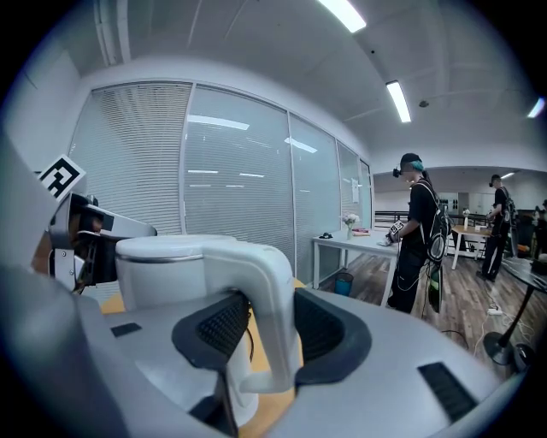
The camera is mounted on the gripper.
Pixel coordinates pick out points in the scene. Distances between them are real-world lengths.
<question>How far is the spot at (223, 110) from the spot at (356, 202)?</question>
<answer>102.9 inches</answer>
<question>Can you measure the spot at (304, 282) to the spot at (202, 165)?</question>
<answer>68.0 inches</answer>
<question>Which is at a greater distance from the camera, the spot at (304, 282) or the spot at (202, 165)?</question>
<answer>the spot at (304, 282)</answer>
<question>Along the viewing direction, how far away is the spot at (223, 110)?</question>
<answer>35.4 inches</answer>
<question>At what distance from the camera does the spot at (379, 245) appear?</question>
<answer>38.7 inches</answer>
<question>please estimate depth for the spot at (169, 176)</question>
<answer>29.6 inches</answer>
<question>How far does the spot at (356, 202) lie from the point of view of this shot?</question>
<answer>91.0 inches</answer>
